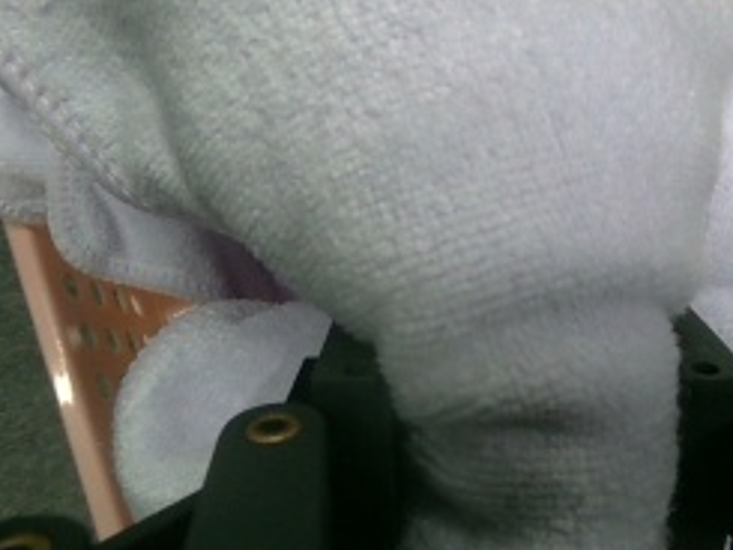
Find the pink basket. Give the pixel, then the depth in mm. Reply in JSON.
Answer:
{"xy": [70, 327], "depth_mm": 185}

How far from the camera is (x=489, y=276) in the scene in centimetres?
7.2

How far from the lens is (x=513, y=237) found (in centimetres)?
7.1

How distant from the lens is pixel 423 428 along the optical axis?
0.078 metres

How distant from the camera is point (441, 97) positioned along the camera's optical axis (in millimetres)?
74

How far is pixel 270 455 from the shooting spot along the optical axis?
2.70 inches

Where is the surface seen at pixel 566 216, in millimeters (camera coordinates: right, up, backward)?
(23, 7, -72)

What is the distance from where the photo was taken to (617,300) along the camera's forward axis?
0.075m

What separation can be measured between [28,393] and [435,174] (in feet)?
3.069

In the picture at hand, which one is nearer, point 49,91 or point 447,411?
point 447,411

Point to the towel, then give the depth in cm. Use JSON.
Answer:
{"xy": [513, 294], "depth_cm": 7.2}

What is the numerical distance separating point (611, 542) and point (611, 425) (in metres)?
0.014

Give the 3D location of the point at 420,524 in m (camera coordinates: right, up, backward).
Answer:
(0.007, -0.031, -0.081)

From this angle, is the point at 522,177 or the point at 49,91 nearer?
the point at 522,177

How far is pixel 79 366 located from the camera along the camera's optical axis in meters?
0.181

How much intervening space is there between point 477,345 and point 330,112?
0.032 metres

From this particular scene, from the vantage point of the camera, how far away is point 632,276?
7.5cm

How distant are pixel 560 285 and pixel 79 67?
0.243 feet
